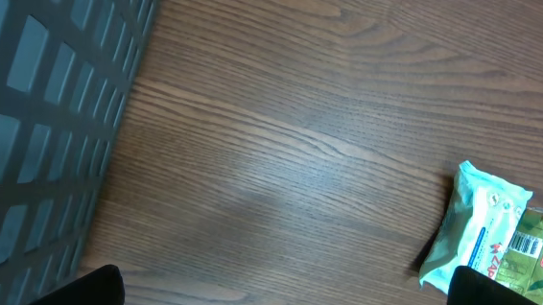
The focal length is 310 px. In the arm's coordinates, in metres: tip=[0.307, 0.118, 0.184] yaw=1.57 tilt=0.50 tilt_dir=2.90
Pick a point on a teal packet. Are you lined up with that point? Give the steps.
Teal packet: at (488, 200)
Where the gripper would land: (251, 215)
Offset right in the picture ~ 0.213 m
Offset up in the picture ~ 0.016 m
Picture right, in the arm's axes = (cos(yaw), sin(yaw)) = (cos(1.57), sin(1.57)) = (0.001, 1.000)
Picture up, in the arm's axes = (-sin(yaw), cos(yaw)) = (-1.000, 0.001)
Move = offset right * picture right + offset up * picture up = 0.213 * (0.001, 1.000) + 0.016 * (-1.000, 0.001) = (-0.016, 0.213) m
New position = tip + move = (0.307, 0.118) + (-0.016, 0.213) = (0.291, 0.331) m
Distance to move = sqrt((-0.016)**2 + 0.213**2) = 0.214 m
Lined up (within 0.02 m)? 0.214 >= 0.02, so no
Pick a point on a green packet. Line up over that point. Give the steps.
Green packet: at (542, 269)
Where the gripper would land: (251, 215)
Offset right in the picture ~ 0.273 m
Offset up in the picture ~ -0.050 m
Picture right, in the arm's axes = (cos(yaw), sin(yaw)) = (cos(1.57), sin(1.57)) = (0.001, 1.000)
Picture up, in the arm's axes = (-sin(yaw), cos(yaw)) = (-1.000, 0.001)
Move = offset right * picture right + offset up * picture up = 0.273 * (0.001, 1.000) + (-0.050) * (-1.000, 0.001) = (0.050, 0.273) m
New position = tip + move = (0.307, 0.118) + (0.050, 0.273) = (0.357, 0.391) m
Distance to move = sqrt(0.050**2 + 0.273**2) = 0.278 m
Lined up before the move (within 0.02 m)? 0.278 >= 0.02, so no
